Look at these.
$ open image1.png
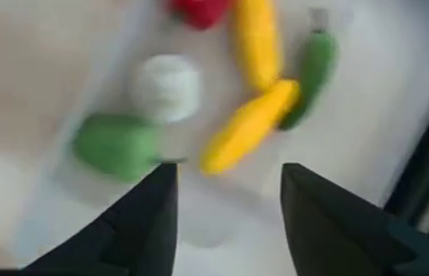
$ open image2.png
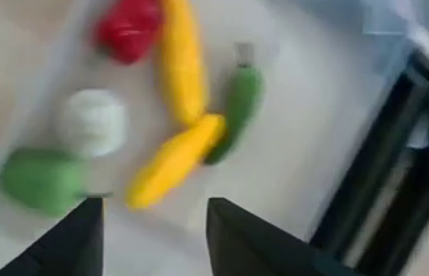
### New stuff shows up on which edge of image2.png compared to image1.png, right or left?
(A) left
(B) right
B

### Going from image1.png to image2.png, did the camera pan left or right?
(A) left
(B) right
B

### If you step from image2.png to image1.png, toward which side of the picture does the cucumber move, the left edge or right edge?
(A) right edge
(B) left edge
A

